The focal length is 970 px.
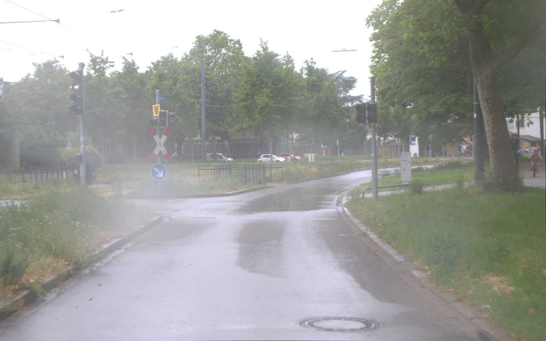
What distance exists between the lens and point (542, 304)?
9094 millimetres

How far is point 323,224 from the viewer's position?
71.0ft

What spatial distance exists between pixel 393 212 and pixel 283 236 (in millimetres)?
4397

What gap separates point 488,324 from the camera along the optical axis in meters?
8.91

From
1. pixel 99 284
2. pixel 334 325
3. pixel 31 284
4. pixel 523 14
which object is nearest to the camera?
pixel 334 325

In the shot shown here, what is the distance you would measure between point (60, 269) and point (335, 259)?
481 cm

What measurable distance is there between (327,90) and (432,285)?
55.3 meters

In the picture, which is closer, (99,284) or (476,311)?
(476,311)

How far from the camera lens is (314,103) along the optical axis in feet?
195

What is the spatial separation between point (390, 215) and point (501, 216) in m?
3.70

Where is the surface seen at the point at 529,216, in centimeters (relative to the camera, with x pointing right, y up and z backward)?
(476, -90, -1795)

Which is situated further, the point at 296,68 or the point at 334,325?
the point at 296,68

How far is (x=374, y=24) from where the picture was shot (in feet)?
253

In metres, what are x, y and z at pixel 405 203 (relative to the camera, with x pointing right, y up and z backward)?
(3.41, -0.91, -24.72)

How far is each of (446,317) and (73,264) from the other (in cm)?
498

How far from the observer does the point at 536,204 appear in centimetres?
2075

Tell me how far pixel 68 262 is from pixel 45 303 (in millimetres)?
2286

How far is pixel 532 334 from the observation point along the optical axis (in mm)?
7914

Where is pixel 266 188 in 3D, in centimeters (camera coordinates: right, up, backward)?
(-18, -94, -4227)

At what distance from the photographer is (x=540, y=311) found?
28.3ft

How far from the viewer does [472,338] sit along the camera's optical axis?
8.40 m

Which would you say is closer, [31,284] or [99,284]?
[31,284]

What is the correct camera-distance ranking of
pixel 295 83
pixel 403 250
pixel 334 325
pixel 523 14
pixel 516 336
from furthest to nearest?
pixel 295 83 > pixel 523 14 > pixel 403 250 > pixel 334 325 > pixel 516 336
